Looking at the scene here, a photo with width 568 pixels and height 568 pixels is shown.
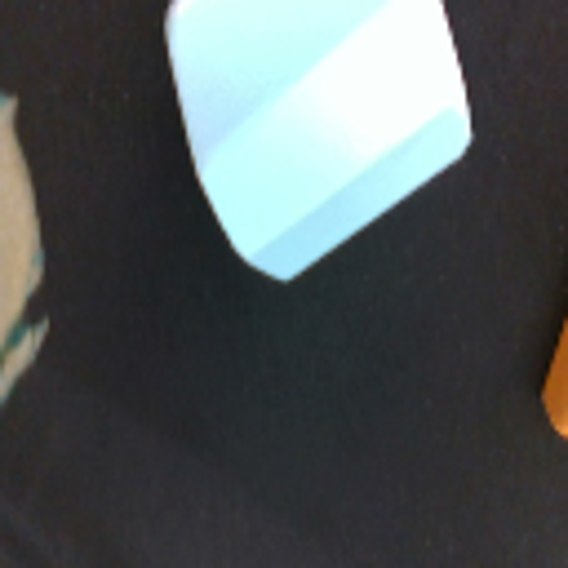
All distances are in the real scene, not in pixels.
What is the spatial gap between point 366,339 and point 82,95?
0.106 m

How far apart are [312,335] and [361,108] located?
0.096 metres

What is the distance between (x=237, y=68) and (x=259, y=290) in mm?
86

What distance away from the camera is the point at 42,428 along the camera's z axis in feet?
0.630

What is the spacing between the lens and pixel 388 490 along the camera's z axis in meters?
0.214

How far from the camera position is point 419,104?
0.097m

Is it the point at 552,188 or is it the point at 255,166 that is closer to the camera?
the point at 255,166

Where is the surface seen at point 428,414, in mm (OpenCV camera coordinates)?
(54, 35, 201)

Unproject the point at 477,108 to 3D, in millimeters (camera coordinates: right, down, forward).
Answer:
(57, -40, 160)

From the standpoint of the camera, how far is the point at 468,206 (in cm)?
17.1

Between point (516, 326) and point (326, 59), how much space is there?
0.418 feet

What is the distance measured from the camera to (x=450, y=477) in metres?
0.213

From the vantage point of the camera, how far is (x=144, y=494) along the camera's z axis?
8.11 inches

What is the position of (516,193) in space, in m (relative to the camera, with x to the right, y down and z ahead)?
(0.073, -0.023, 0.171)

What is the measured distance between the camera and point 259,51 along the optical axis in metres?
0.096

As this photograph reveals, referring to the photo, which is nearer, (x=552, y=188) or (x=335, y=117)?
(x=335, y=117)

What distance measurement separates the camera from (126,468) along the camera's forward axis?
0.201 meters

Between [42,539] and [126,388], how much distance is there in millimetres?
65

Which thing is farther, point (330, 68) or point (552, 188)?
point (552, 188)

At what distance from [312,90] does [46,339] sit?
124 mm

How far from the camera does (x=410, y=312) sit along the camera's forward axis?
0.605ft
